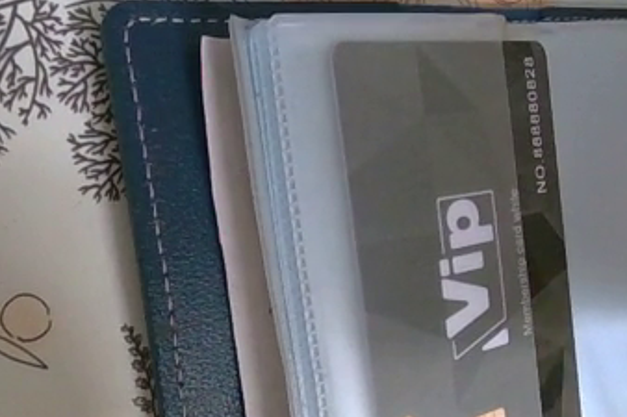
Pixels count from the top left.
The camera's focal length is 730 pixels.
Q: how long the dark card marked LOGO located at (472, 262) is? Reply in plain English.
A: Roughly 0.029 metres at its longest.
Q: what depth is the dark card marked LOGO located at (472, 262) at
Reply in plain English.
A: About 0.138 metres.
